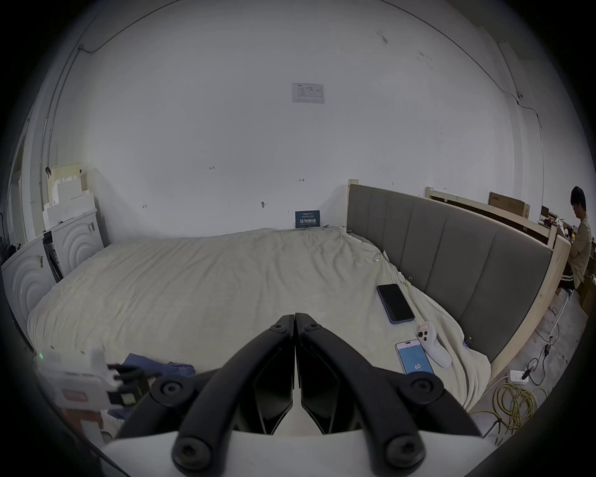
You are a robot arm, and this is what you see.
Tell me how far it is between the spot at pixel column 320, row 97 and the spot at pixel column 272, row 140.
Options: 18.6 in | 11.0 in
18.6 in

Need to know the nearer one: the spot at pixel column 188, row 275 or the spot at pixel column 320, row 97.
Options: the spot at pixel column 188, row 275 | the spot at pixel column 320, row 97
the spot at pixel column 188, row 275

Estimate the camera's range to the spot at pixel column 312, row 189.
Options: 46.8 in | 21.7 in
46.8 in

Estimate the camera's range to the spot at pixel column 168, row 177.
Options: 56.3 in | 19.2 in | 39.3 in | 27.5 in
39.3 in

camera to the spot at pixel column 272, row 140 distance pls
Options: 26.3 in | 40.9 in
40.9 in

what depth is the spot at pixel column 389, row 125 at
Options: 21.1 in | 42.3 in
42.3 in

Report the depth value at the spot at pixel column 223, row 226.
Options: 70.1 in | 46.8 in
46.8 in

